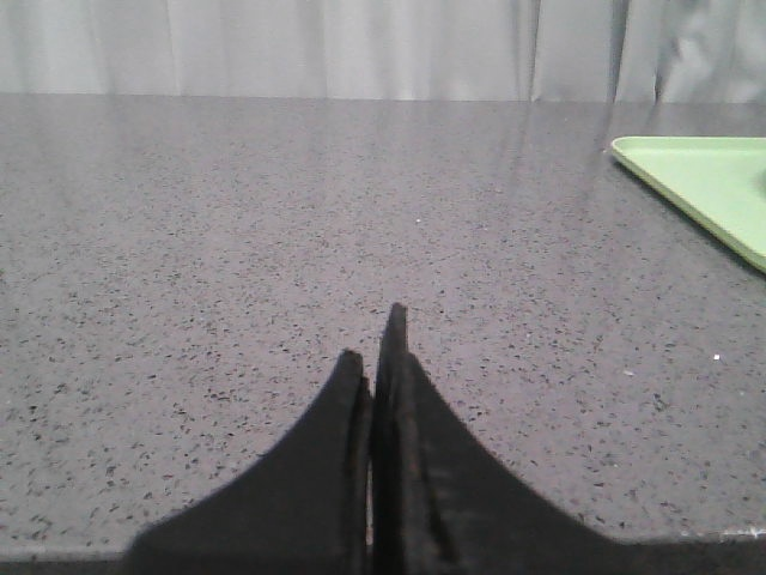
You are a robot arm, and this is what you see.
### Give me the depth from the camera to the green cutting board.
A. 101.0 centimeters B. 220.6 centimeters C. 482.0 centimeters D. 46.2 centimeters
D

